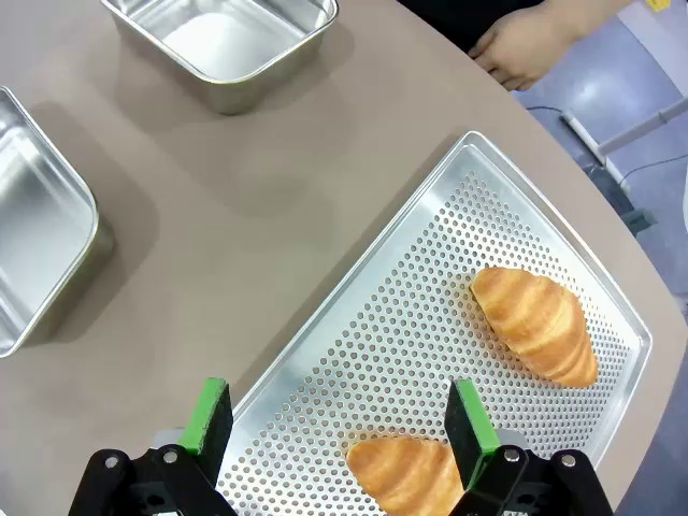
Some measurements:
Depth reading at point 158,75? I need it in centimeters. A rough figure will do.
around 27 centimetres
Depth reading at the smooth brown desk seen at 268,182? I need it in centimeters. A rough figure will do.
around 27 centimetres
Depth reading at point 110,217? I need it in centimeters. A rough figure will do.
around 24 centimetres
Depth reading at the perforated metal tray seen at 430,280? I need it in centimeters. A rough figure will do.
around 28 centimetres
